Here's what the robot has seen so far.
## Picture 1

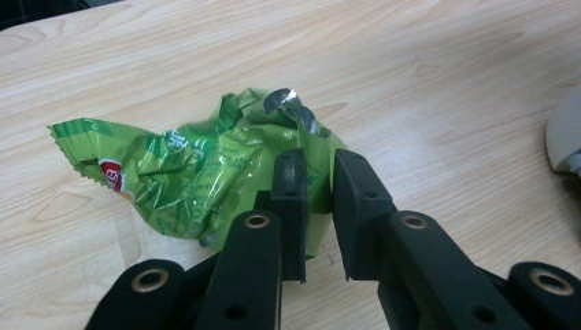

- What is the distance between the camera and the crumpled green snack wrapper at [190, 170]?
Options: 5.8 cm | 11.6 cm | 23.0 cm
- 11.6 cm
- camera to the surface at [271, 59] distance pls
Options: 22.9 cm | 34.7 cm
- 22.9 cm
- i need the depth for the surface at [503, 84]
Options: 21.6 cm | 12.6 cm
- 21.6 cm
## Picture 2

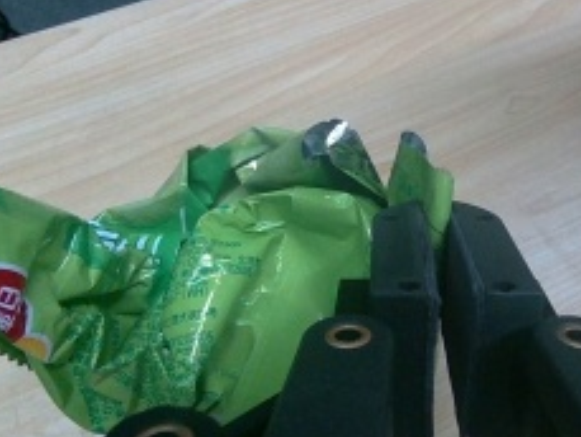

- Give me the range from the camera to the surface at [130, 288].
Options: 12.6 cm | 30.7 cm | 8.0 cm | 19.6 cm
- 12.6 cm
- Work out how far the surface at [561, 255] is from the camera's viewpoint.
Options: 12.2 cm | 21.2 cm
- 21.2 cm
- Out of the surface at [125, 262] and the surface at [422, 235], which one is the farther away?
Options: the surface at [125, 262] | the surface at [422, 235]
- the surface at [125, 262]
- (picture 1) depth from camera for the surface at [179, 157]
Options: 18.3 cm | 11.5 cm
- 11.5 cm
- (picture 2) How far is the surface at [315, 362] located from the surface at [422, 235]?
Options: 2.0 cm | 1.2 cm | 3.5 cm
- 3.5 cm
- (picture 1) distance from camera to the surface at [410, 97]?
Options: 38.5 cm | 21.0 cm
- 21.0 cm
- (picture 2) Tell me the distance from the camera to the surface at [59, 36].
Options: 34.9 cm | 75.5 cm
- 34.9 cm
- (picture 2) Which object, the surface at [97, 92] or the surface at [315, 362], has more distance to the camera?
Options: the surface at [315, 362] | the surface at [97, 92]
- the surface at [97, 92]
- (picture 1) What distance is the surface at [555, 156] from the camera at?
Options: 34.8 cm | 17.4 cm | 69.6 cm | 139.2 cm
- 17.4 cm
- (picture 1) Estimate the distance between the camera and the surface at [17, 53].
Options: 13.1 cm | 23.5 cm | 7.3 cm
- 23.5 cm
